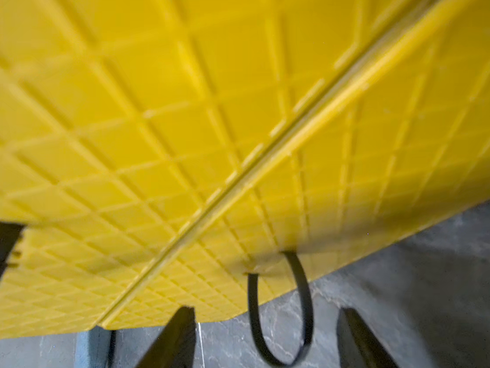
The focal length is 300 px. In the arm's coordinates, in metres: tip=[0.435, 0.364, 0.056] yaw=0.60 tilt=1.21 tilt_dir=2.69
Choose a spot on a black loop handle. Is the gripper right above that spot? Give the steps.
Black loop handle: pixel (306, 292)
Where the gripper would land: (271, 319)
Error right in the image ≈ 0.012 m
Error up in the image ≈ 0.007 m
Image right, in the arm's axes = (cos(yaw), sin(yaw)) = (cos(0.60), sin(0.60)) = (0.825, 0.565)
Image up, in the arm's axes = (-sin(yaw), cos(yaw)) = (-0.565, 0.825)
Move = error right * image right + error up * image up = 0.012 * (0.825, 0.565) + 0.007 * (-0.565, 0.825) = (0.006, 0.013) m
Target = tip + move = (0.435, 0.364) + (0.006, 0.013) = (0.441, 0.377) m
Length of the move = sqrt(0.006^2 + 0.013^2) = 0.014 m
Lined up (within 0.02 m)? 0.014 < 0.02, so yes
